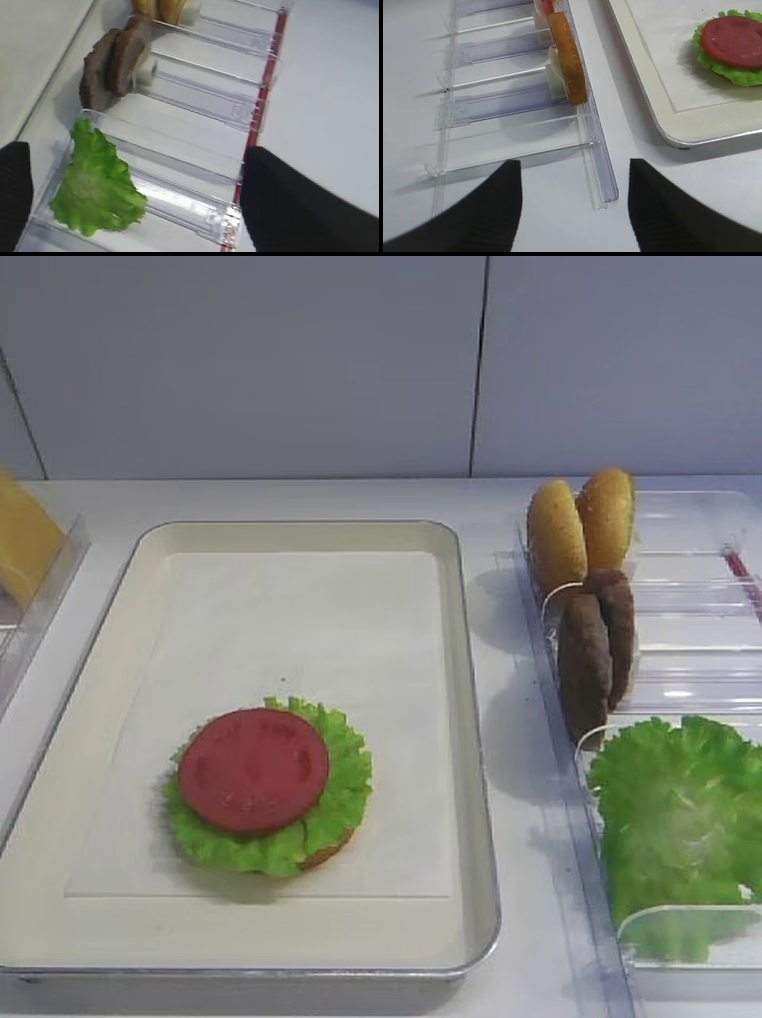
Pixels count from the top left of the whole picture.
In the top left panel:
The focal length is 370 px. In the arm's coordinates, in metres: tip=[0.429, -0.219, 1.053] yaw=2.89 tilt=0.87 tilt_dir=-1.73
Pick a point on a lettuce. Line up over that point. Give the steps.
Lettuce: pixel (97, 186)
Spot straight below the gripper: (168, 241)
Offset right in the picture ≈ -0.056 m
Offset up in the picture ≈ 0.036 m
Picture right, in the arm's axes = (cos(yaw), sin(yaw)) = (cos(2.89), sin(2.89)) = (-0.969, 0.249)
Picture up, in the arm's axes = (-sin(yaw), cos(yaw)) = (-0.249, -0.969)
Move = offset right × picture right + offset up × picture up = -0.056 × (-0.969, 0.249) + 0.036 × (-0.249, -0.969) = (0.045, -0.049) m
New position = tip + move = (0.429, -0.219) + (0.045, -0.049) = (0.474, -0.268) m
Distance to move = √(0.045² + (-0.049)²) = 0.067 m
Lined up before the move (within 0.02 m)? 0.067 ≥ 0.02, so no
